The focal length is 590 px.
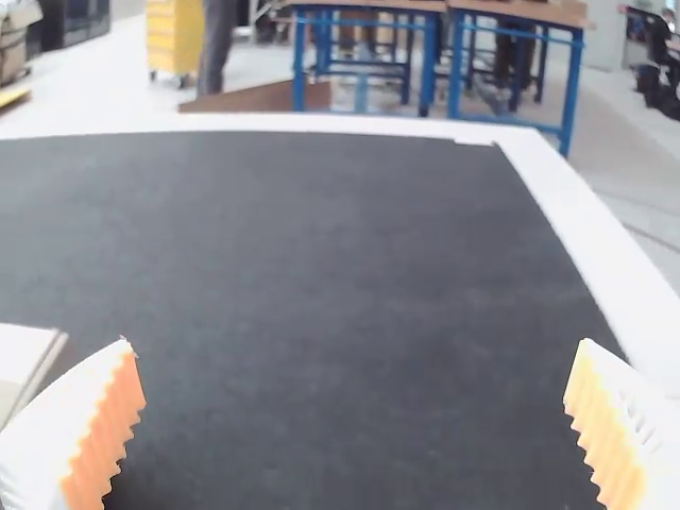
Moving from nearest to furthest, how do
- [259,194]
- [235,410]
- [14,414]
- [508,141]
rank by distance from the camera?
[14,414] → [235,410] → [259,194] → [508,141]

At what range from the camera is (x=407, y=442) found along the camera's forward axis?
1.176 feet

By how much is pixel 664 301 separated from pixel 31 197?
0.81 meters

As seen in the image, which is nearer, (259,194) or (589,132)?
(259,194)

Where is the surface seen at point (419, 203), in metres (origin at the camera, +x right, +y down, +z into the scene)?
(0.087, -0.079, 0.711)

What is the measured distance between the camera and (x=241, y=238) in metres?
0.60

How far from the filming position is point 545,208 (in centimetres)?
72.9

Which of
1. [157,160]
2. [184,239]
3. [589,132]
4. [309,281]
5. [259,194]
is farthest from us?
[589,132]

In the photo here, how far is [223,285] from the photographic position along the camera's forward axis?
52.2 cm

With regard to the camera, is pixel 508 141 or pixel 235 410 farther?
pixel 508 141

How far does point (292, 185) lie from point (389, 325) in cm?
32.7

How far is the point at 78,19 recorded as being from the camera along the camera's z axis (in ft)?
21.52

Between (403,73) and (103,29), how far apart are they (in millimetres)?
5383

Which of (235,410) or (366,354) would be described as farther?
(366,354)

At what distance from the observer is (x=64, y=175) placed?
0.77 meters

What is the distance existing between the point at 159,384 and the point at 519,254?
15.39 inches

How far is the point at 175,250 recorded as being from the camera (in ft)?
1.90

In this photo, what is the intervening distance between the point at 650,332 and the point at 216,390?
395mm

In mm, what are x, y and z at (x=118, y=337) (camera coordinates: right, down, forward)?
(-186, 56, 440)

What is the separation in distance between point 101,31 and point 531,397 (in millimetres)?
8513

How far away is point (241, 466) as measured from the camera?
334mm

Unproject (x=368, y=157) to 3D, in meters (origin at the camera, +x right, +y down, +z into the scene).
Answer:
(0.030, -0.163, 0.860)

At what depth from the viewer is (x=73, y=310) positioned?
1.536 ft
